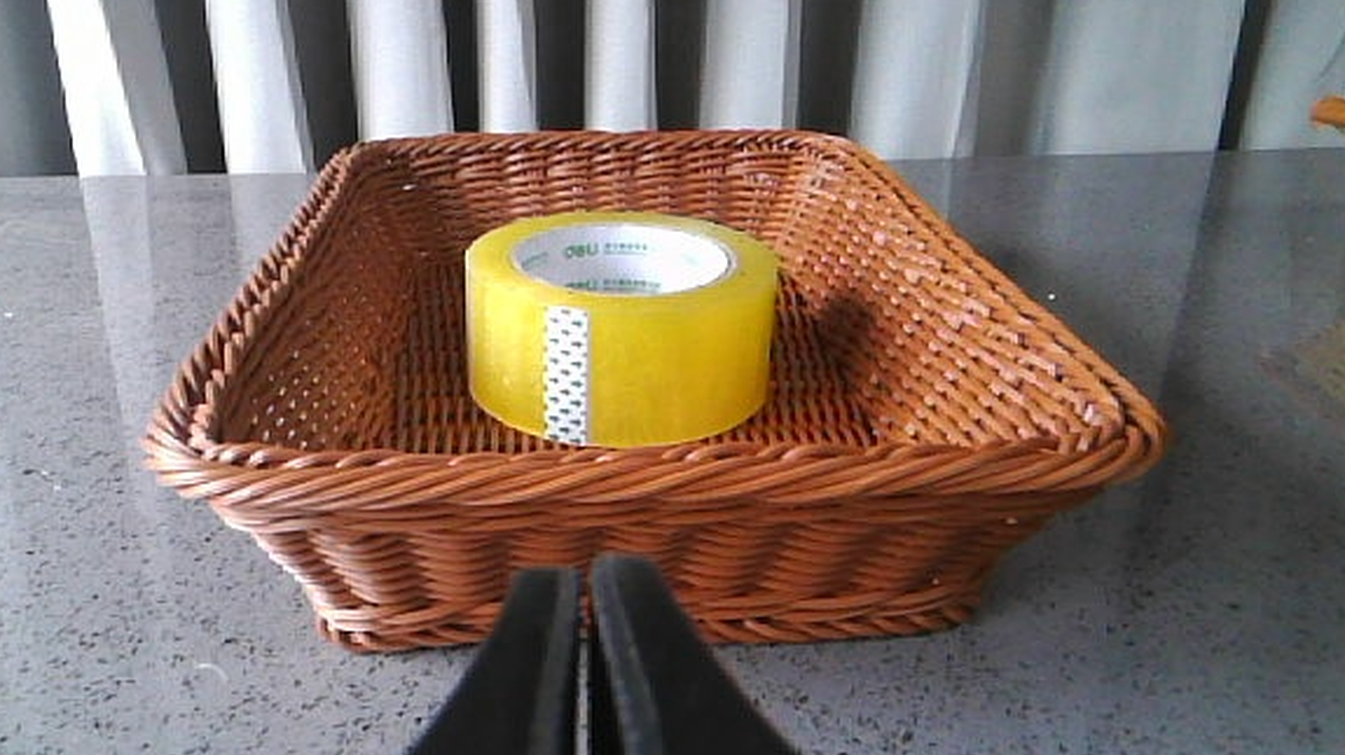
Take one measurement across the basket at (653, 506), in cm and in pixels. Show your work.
Physical size ≈ 25.0 cm
Edge pixels: (161, 398), (1124, 376)
Size in the image = sqrt((1124 - 161)^2 + (398 - 376)^2) = 963 px
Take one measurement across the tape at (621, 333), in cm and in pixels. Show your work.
Physical size ≈ 10.7 cm
Edge pixels: (466, 330), (773, 330)
Size in the image = 773 - 466 = 307 px
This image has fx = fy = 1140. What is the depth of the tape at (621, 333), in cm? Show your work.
Distance = focal length * physical size / size in the image = 1140 * 10.7 / 307 = 39.7 cm
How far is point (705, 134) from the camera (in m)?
0.56
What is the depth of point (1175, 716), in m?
0.28
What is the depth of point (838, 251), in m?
0.50
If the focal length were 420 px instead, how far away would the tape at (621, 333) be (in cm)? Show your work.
Distance = focal length * physical size / size in the image = 420 * 10.7 / 307 = 14.6 cm
